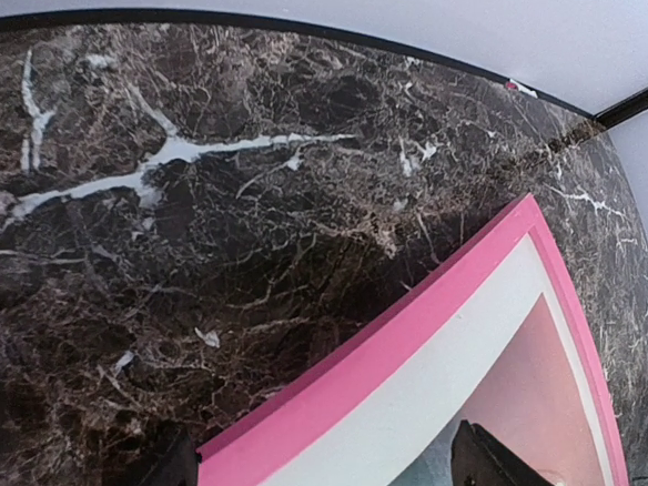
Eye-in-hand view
Q1. How much distance separates the camera from the point at (467, 371), in centimetres?
A1. 19.8 centimetres.

Q2. Tell me the distance from the viewpoint to the point at (261, 449). Use centimetres.
A2. 12.4 centimetres.

Q3. distance from camera to the point at (179, 208), in centimetres?
A3. 15.5 centimetres.

Q4. Check whether the point at (563, 264) lies at a greater depth than the point at (56, 127).
A4. Yes.

Q5. What distance separates the point at (343, 91) from the camera, in centimetres?
A5. 22.3 centimetres.

Q6. How far does the point at (494, 127) lie from the point of view of this shot, in centimetres?
A6. 30.6 centimetres.

